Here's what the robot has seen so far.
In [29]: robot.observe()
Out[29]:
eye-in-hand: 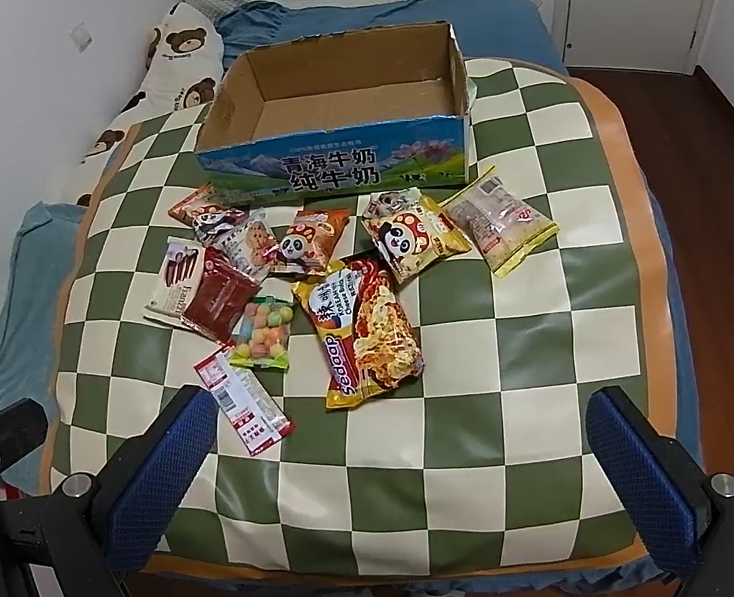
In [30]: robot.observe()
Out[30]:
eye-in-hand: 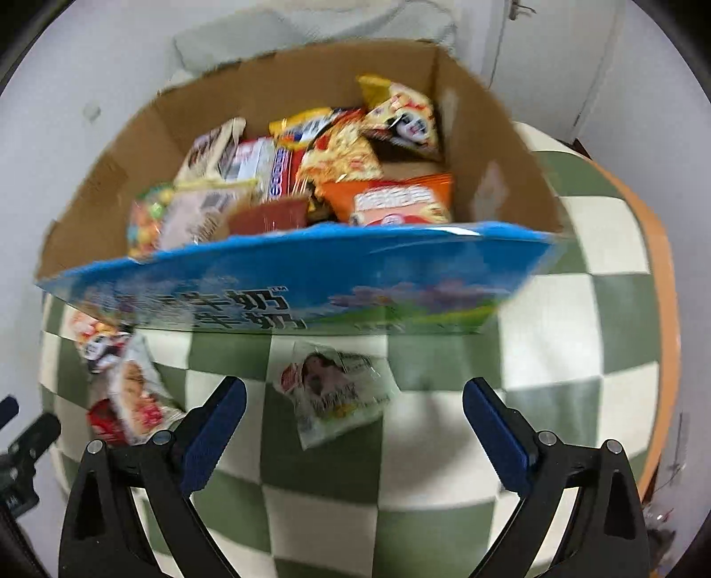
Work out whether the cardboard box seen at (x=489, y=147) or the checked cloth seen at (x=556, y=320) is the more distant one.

the checked cloth

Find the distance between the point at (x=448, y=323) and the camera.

roughly 14.9 cm

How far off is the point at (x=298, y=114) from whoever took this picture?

roughly 24.4 cm

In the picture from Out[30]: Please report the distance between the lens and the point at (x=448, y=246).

roughly 7.7 cm

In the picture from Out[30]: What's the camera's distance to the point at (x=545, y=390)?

roughly 13.7 cm

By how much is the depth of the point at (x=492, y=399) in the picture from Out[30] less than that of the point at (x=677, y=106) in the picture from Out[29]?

158.2 cm

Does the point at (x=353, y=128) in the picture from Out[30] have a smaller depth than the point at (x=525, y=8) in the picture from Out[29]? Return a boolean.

true

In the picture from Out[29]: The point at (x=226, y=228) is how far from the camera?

roughly 57.6 cm

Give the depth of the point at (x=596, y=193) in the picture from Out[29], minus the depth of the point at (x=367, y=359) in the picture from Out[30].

32.5 cm

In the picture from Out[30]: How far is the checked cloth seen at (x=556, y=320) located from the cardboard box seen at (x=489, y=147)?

roughly 11.8 cm

